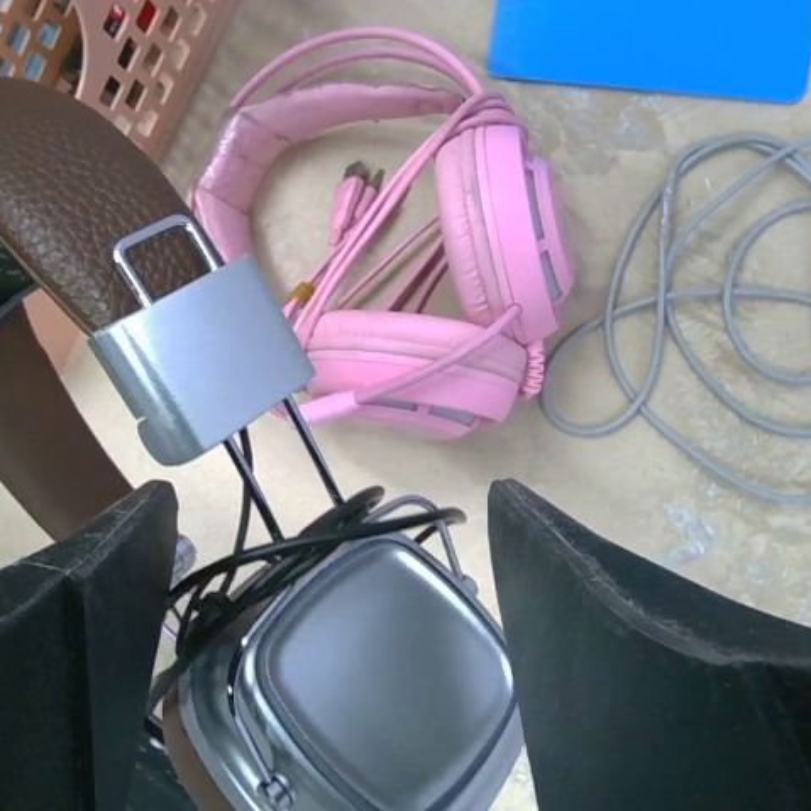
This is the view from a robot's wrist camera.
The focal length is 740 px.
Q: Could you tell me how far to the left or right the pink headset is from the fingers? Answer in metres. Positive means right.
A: 0.038
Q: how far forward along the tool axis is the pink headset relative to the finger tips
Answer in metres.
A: 0.120
